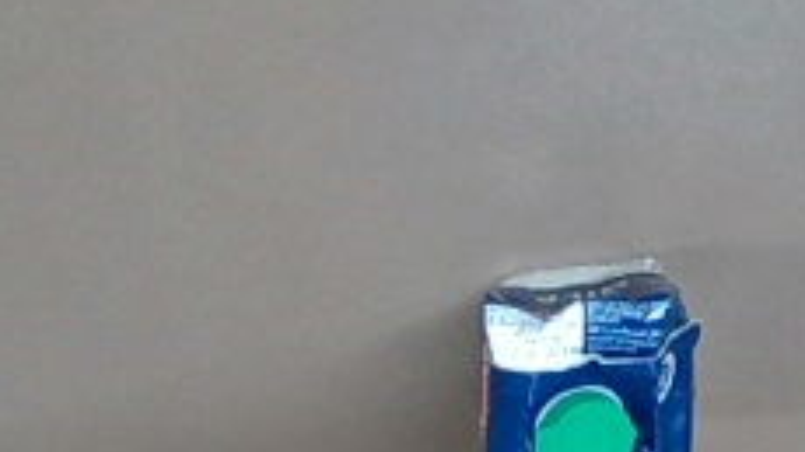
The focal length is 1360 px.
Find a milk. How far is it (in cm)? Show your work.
Location: (586, 397)
Edge pixels: (484, 376), (691, 376)
Apparent size = 691 - 484 = 207 px
Actual size: about 7.1 cm
Depth = focal length * actual size / apparent size = 1360 * 7.1 / 207 = 46.6 cm
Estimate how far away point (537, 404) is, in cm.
44.7
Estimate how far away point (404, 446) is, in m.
0.654
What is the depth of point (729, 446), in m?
0.650
